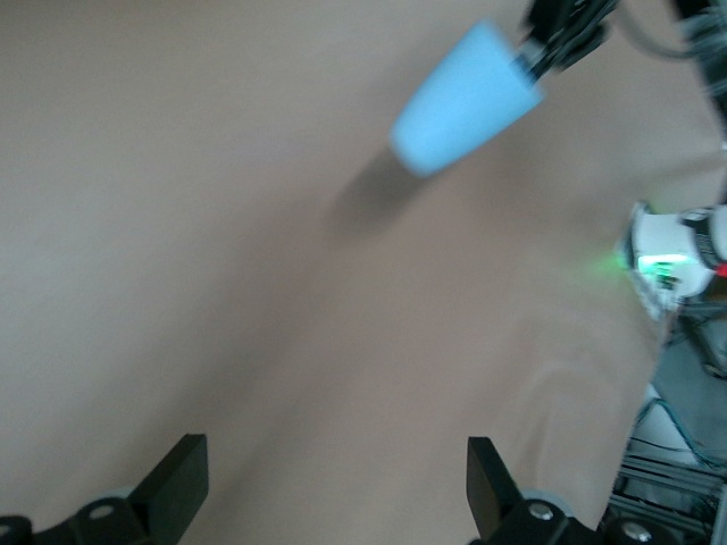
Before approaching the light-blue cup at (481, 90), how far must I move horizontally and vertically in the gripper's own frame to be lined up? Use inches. right: 4.4 inches; up: 8.2 inches
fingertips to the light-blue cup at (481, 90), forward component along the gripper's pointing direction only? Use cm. ~24.6 centimeters
